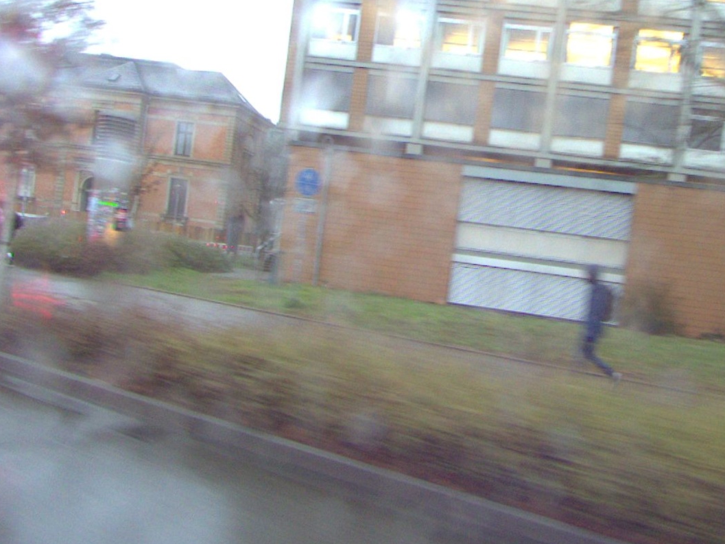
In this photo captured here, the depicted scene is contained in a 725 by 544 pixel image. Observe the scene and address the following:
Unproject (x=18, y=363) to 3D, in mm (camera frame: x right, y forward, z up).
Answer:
(-3516, 7476, -923)

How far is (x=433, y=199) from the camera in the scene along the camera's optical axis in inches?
922

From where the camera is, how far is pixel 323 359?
6395mm

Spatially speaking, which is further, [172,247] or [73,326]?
[172,247]

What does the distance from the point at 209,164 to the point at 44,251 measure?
3311cm

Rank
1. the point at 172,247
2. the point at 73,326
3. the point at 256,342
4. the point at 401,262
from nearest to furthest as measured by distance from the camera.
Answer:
1. the point at 256,342
2. the point at 73,326
3. the point at 401,262
4. the point at 172,247

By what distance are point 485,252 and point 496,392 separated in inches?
716

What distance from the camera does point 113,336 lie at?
25.6 ft

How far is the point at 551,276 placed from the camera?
22400 millimetres

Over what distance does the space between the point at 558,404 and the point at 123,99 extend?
173 ft

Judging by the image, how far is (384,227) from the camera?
23900 millimetres

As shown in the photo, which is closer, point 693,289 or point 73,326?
point 73,326

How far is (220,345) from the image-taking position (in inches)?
263

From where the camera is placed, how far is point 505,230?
22.9m

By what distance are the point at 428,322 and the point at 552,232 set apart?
32.4 ft

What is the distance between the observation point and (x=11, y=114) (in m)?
9.36

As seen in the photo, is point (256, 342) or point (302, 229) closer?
point (256, 342)

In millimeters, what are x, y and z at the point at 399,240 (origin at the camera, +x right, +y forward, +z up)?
(1340, 23757, 1059)

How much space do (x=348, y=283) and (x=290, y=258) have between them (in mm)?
2316

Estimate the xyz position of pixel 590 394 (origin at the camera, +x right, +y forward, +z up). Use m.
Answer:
(1.59, 4.56, -0.82)

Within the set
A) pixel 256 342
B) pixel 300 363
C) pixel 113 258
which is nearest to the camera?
pixel 300 363

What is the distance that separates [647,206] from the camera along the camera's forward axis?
70.2 feet

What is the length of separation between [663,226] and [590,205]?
2.45 meters
